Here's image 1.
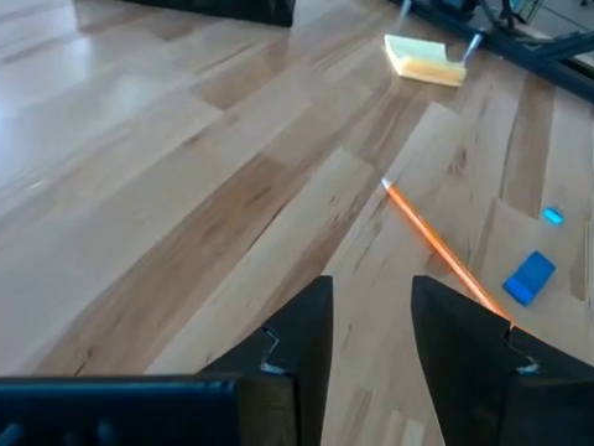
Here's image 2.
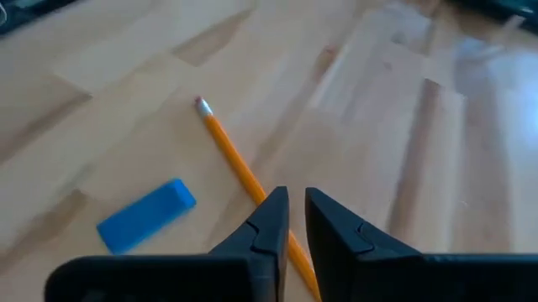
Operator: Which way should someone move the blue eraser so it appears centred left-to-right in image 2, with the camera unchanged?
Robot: right
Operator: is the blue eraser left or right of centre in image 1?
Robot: right
